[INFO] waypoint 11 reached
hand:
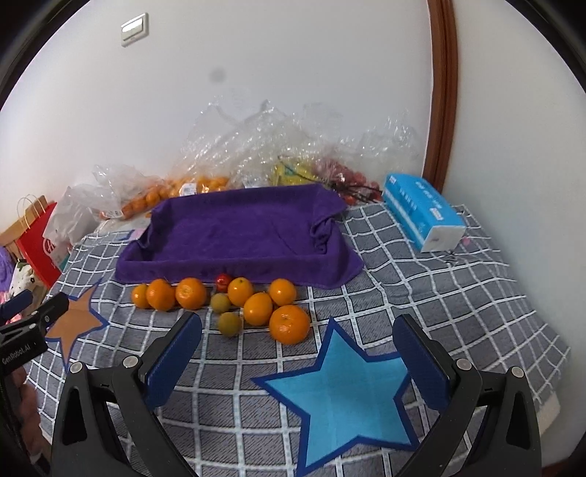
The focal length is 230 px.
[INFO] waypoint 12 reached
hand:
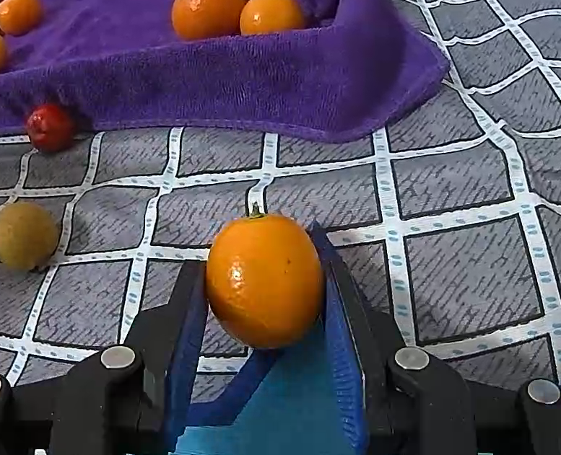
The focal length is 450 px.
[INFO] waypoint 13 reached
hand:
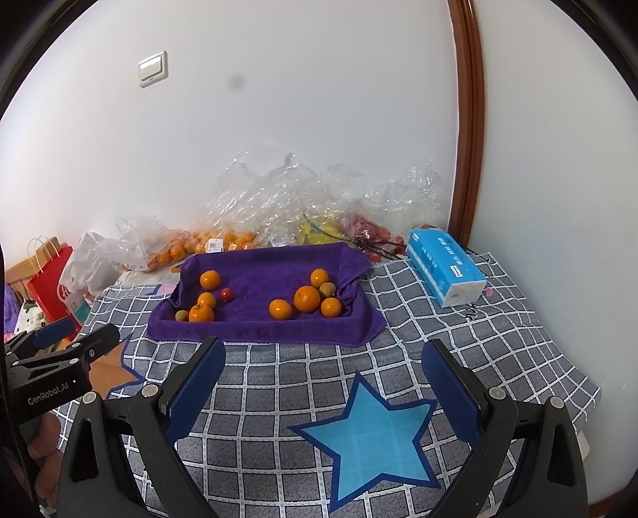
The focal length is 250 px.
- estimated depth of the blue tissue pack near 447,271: 35.6 cm
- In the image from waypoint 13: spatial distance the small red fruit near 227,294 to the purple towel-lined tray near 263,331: 11.8 cm
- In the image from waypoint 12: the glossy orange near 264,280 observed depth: 10.6 cm
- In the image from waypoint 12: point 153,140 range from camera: 18.6 cm
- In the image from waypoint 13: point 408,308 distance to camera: 37.2 cm
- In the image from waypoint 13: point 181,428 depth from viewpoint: 6.0 cm
